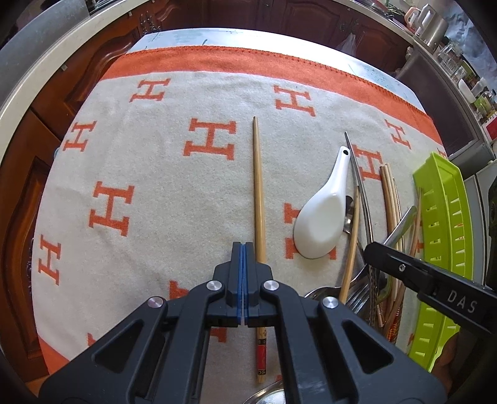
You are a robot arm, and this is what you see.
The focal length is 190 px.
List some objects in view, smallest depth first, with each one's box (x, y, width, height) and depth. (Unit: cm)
metal fork: [346, 282, 23, 32]; 12.8 cm
wooden chopstick: [339, 186, 22, 118]; 12.9 cm
white ceramic spoon: [294, 146, 56, 113]; 13.7 cm
wooden chopstick: [253, 117, 14, 266]; 13.8 cm
orange and white cloth: [32, 46, 412, 358]; 14.9 cm

